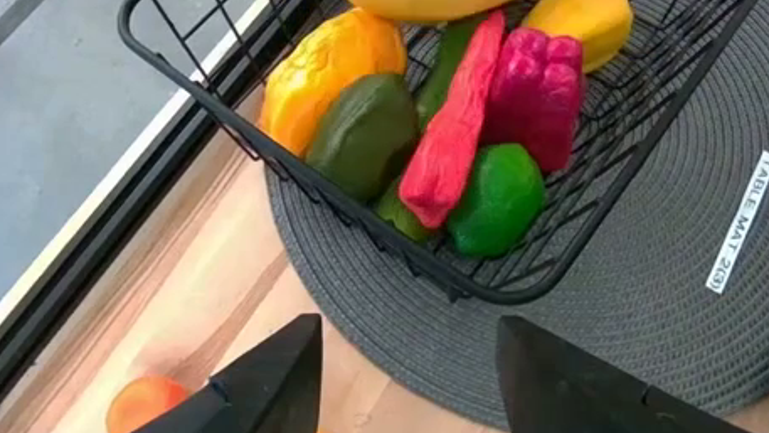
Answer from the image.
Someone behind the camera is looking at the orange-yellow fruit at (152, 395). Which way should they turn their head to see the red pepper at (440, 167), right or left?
right
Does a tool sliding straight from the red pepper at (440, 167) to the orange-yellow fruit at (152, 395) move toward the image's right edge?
no
